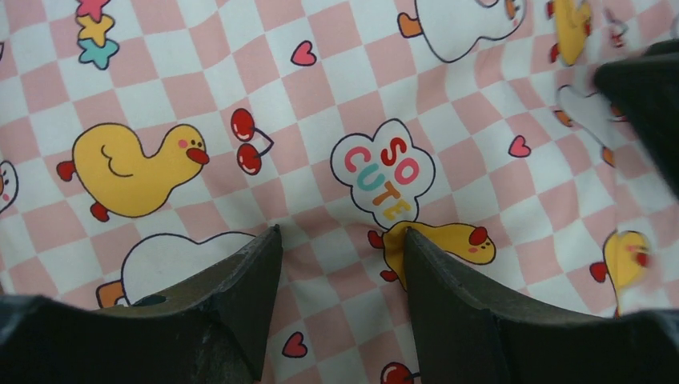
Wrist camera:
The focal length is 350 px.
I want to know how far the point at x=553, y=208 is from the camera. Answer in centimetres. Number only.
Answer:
14.1
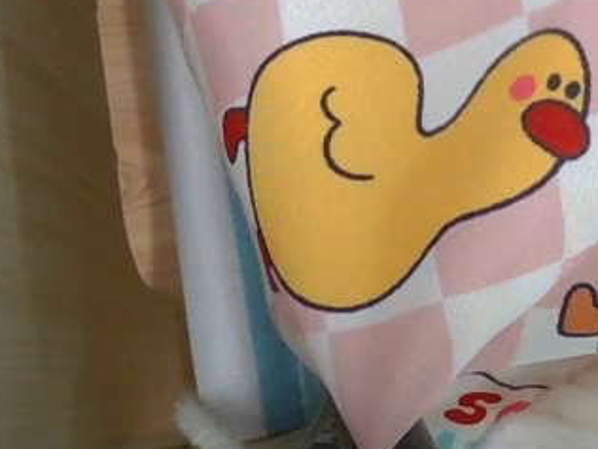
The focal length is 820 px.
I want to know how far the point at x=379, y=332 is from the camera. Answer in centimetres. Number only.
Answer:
10.9
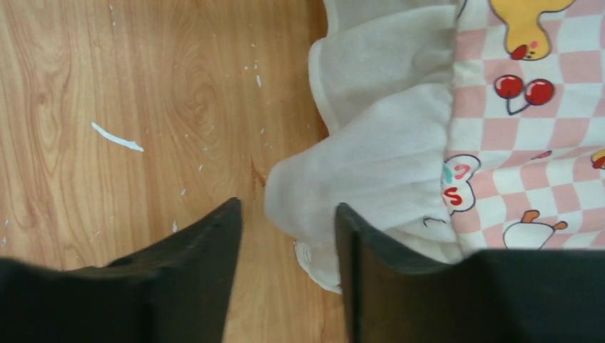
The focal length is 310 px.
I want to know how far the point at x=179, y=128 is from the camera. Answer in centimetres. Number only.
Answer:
21.5
